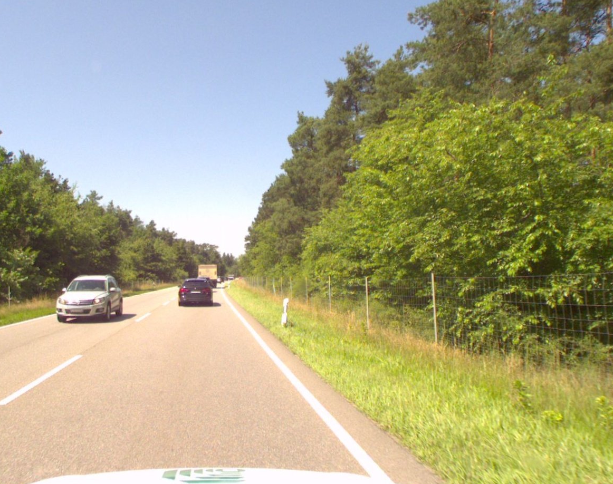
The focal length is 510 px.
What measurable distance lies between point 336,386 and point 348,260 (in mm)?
21430

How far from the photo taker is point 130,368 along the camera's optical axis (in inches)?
316

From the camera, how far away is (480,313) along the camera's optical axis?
1338 cm

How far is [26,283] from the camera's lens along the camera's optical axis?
27821mm

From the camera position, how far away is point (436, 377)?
24.7ft

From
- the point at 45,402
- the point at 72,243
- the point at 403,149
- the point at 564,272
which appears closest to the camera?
the point at 45,402

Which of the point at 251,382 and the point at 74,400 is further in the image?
the point at 251,382

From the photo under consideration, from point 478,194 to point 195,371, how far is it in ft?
30.4

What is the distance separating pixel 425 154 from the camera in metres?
13.8

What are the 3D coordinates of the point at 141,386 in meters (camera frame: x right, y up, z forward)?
(-2.31, -1.98, 6.71)

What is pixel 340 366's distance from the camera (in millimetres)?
7904

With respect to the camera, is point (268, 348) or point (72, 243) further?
point (72, 243)

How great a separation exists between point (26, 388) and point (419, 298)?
16.1 m

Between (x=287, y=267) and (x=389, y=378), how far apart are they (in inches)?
1989

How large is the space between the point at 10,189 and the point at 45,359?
3059 cm

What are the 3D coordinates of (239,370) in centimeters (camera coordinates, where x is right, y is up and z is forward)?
(-112, -207, 819)

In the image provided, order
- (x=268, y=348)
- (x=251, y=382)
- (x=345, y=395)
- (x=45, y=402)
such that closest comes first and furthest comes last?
(x=45, y=402) → (x=345, y=395) → (x=251, y=382) → (x=268, y=348)

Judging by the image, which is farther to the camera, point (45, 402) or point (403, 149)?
point (403, 149)

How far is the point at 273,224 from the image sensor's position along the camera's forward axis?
5800 centimetres

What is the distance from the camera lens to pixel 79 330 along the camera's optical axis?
1381cm

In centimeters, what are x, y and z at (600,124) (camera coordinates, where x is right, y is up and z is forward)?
(630, 253, 1332)

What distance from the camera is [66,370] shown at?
7.74 m

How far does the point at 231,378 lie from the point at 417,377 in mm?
2671
